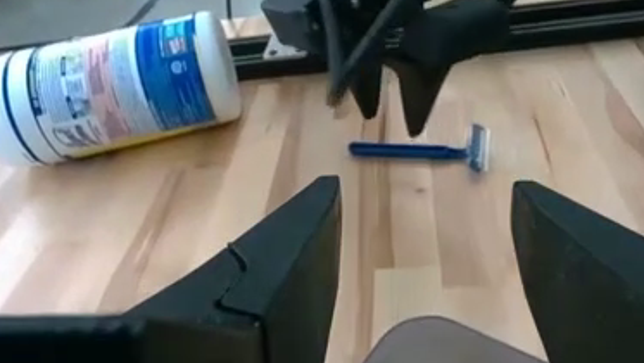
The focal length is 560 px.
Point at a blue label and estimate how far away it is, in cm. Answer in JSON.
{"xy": [170, 71], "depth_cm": 48.2}
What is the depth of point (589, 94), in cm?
50.7
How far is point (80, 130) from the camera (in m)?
0.482
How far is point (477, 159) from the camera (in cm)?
44.6
